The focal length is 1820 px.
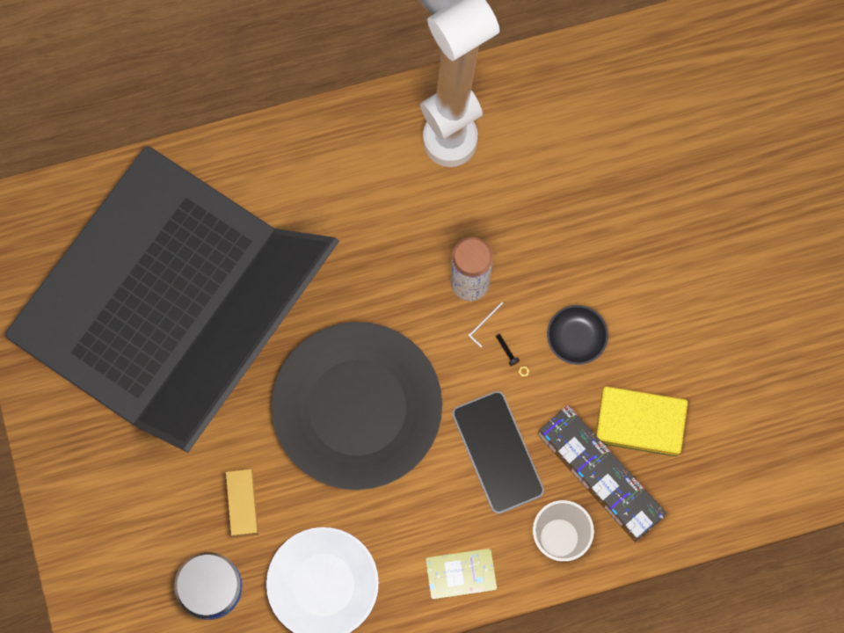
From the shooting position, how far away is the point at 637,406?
2405mm

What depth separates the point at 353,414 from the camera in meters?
2.43

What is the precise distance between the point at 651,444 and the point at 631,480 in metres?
0.06

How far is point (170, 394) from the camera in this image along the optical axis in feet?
7.82

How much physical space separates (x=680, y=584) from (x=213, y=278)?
125.4cm

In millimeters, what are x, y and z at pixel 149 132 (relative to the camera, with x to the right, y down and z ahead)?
(-528, -356, 3523)

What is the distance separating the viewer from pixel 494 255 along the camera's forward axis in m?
2.48

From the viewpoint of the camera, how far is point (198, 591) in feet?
7.69

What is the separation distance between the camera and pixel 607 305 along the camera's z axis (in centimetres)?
246.8

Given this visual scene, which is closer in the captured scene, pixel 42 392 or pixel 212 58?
pixel 42 392

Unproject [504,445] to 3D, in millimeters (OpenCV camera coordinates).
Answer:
(109, 171, 2414)

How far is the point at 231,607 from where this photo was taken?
234.9cm

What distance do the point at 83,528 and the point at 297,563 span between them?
0.29 meters

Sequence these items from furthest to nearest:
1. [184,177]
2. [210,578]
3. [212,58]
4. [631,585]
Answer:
[212,58] > [631,585] > [184,177] > [210,578]

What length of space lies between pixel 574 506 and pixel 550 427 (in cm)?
11.8

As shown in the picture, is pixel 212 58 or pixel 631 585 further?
pixel 212 58

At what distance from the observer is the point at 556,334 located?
2453mm
